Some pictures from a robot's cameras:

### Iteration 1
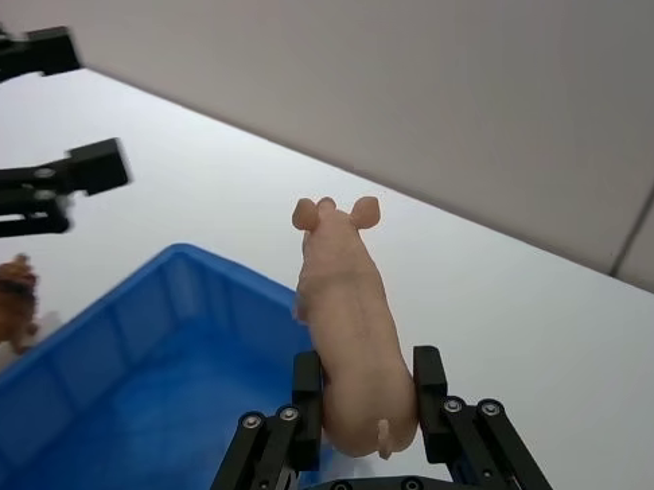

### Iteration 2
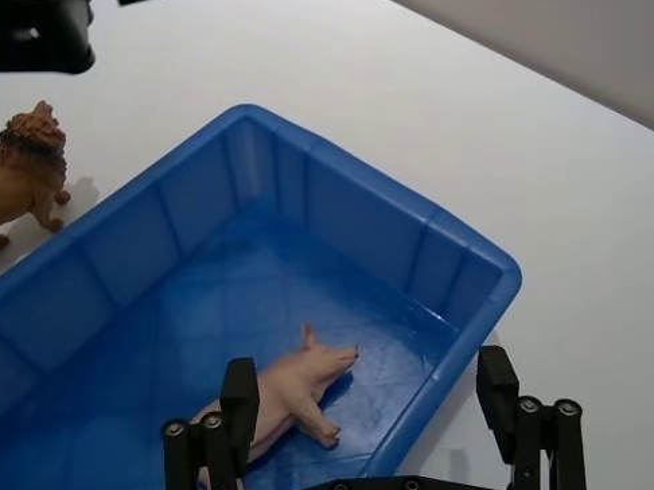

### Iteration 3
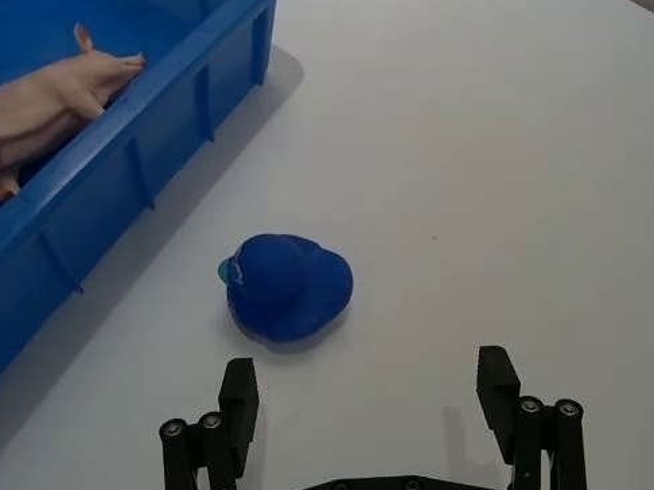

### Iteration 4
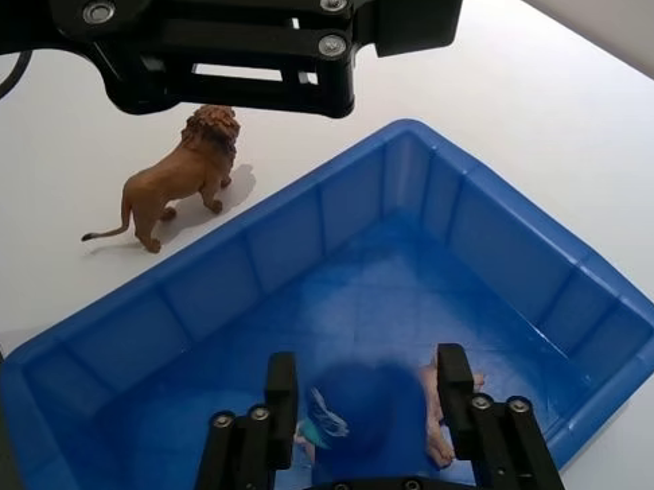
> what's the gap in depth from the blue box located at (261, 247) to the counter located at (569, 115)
118 millimeters.
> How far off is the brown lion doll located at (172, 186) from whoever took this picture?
Approximately 320 millimeters.
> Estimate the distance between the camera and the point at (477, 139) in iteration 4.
Depth: 390 millimeters.
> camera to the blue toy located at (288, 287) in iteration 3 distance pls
The depth is 200 millimeters.
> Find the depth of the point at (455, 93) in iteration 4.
Depth: 418 millimeters.
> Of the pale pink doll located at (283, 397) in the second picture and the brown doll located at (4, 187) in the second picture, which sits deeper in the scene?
The brown doll, it's more distant.
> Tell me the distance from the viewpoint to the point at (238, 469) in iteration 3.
Approximately 144 millimeters.
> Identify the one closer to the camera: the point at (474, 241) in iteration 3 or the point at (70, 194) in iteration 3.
The point at (70, 194) in iteration 3 is nearer.
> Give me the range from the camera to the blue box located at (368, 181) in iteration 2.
It's 267 millimeters away.
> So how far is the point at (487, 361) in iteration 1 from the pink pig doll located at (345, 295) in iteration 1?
About 278 millimeters, straight-line.
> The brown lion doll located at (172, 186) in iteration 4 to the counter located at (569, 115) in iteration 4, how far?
Close to 298 millimeters.
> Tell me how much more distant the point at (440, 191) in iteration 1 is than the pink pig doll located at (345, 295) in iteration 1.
The point at (440, 191) in iteration 1 sits 385 millimeters further back.
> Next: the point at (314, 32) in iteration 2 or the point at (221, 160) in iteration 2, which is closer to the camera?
The point at (221, 160) in iteration 2 is nearer.
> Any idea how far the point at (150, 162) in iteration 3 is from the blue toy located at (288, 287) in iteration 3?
About 79 millimeters.
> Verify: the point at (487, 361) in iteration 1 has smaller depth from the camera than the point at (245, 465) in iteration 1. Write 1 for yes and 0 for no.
0
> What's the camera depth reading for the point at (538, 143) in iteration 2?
The point at (538, 143) in iteration 2 sits about 385 millimeters away.
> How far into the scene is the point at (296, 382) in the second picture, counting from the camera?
Somewhere near 247 millimeters.
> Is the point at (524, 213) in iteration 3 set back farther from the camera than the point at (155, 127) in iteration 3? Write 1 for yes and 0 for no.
1
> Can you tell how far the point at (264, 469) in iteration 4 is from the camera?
It's roughly 113 millimeters from the lens.
